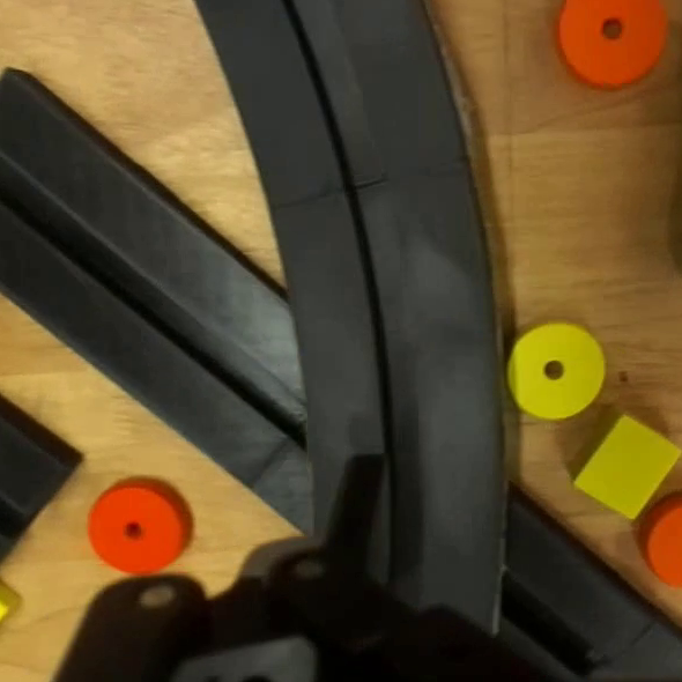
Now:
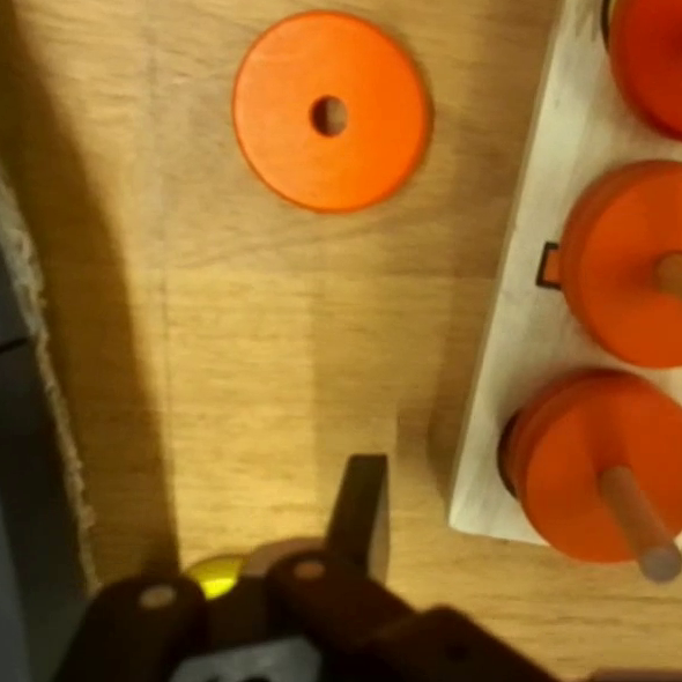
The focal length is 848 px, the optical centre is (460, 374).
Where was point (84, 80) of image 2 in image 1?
[467, 27]
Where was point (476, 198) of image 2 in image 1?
out of view
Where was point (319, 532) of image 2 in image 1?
[603, 298]
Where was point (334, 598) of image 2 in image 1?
on the gripper
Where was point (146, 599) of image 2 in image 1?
on the gripper
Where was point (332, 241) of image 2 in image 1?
[607, 108]
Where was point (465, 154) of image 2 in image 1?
out of view
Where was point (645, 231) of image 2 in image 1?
out of view
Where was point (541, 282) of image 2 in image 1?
out of view
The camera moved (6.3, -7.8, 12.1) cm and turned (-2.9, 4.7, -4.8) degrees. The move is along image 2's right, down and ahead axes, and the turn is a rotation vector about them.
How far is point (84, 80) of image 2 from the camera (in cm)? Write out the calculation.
Match in image 1: (467, 27)
Lens distortion: small
Without the rotation = (467, 27) rotated by (2.9, -4.7, 4.8) degrees = (428, -26)
Disparity in x = 428 - 84 = 344 px
Pixels from centre = 428 - 460 = -32 px
Depth = (focal length · move right - pixels from centre · move ahead) / disparity = (848 · 6.3 - (-32) · 12.1) / 344 = (5342.4 - (-387.2)) / 344 = 5729.6 / 344 = 16.7 cm
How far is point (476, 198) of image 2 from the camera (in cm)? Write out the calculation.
Match in image 1: out of view, so can't triangulate
Depth by eye ≈ 17.9 cm
